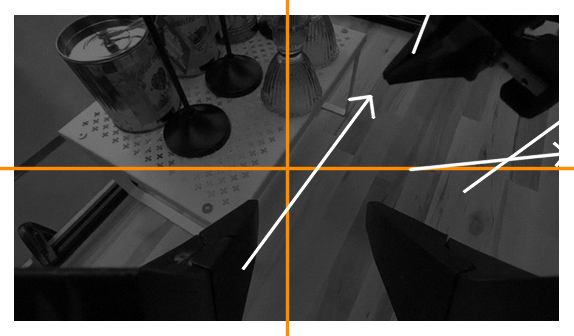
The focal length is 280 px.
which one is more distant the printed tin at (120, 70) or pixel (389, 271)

printed tin at (120, 70)

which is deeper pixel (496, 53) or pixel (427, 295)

pixel (496, 53)

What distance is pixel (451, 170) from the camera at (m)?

0.440

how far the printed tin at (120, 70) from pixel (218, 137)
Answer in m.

0.101

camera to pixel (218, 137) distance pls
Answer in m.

0.280

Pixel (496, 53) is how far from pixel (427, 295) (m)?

0.248

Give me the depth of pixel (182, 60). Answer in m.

0.304

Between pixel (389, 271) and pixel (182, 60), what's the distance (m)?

0.303

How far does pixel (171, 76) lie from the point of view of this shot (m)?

0.236

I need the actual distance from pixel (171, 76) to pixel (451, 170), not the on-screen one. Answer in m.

0.424

